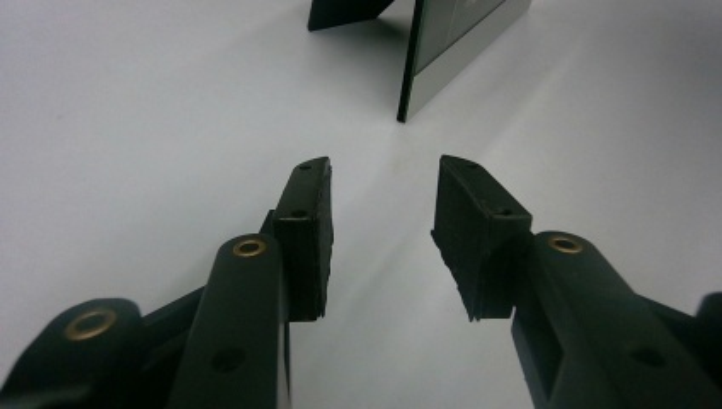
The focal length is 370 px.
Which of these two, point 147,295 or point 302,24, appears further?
point 302,24

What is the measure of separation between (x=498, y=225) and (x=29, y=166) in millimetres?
176

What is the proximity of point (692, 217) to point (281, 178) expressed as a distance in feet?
0.75

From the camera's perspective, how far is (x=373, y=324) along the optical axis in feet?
0.48

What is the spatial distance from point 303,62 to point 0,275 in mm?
157

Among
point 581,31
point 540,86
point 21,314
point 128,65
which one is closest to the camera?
point 21,314

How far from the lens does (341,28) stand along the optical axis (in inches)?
8.68

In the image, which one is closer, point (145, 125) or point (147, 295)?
point (147, 295)

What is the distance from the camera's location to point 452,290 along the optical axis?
0.16 metres

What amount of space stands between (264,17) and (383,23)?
7.3cm

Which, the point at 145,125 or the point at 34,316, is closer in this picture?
the point at 34,316

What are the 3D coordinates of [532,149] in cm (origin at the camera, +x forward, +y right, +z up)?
(20.7, 9.6, 3.1)

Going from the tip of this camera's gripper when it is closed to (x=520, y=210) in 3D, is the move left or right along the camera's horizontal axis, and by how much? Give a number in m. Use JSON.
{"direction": "right", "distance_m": 0.030}

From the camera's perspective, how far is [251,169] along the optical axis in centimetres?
16.5

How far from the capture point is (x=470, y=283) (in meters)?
0.09

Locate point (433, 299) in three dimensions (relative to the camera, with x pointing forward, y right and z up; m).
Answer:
(0.155, 0.030, -0.040)

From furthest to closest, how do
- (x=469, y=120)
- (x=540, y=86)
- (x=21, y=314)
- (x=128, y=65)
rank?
(x=540, y=86) → (x=469, y=120) → (x=128, y=65) → (x=21, y=314)

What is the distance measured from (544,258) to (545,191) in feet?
0.45

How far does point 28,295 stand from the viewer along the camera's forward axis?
0.411 ft

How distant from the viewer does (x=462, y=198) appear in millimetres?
92

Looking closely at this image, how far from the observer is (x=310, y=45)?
20.8cm

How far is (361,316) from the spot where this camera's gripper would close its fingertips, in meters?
0.06

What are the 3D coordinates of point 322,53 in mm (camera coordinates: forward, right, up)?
(207, -22, 85)

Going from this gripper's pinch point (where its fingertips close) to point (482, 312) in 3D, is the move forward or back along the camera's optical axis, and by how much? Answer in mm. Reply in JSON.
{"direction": "back", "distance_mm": 20}

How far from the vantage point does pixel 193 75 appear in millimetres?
182

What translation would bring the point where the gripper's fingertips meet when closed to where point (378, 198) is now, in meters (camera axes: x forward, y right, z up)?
(0.064, 0.003, -0.002)

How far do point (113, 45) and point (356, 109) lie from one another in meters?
0.12
